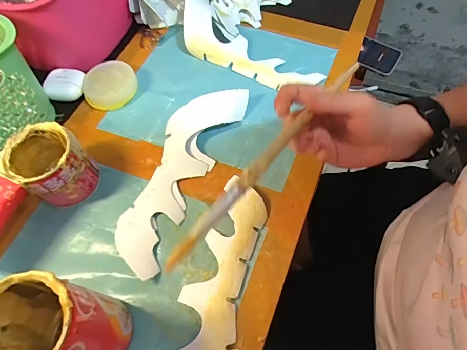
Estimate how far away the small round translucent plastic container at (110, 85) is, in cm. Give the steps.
Edges: (81, 85), (137, 85)
Physical size ≈ 7.4 cm
Size in pixels = 137 - 81 = 56 px
Focal length ≈ 340 px
Distance from the camera = focal length · physical size / size in pixels = 340 · 7.4 / 56 = 44.9 cm
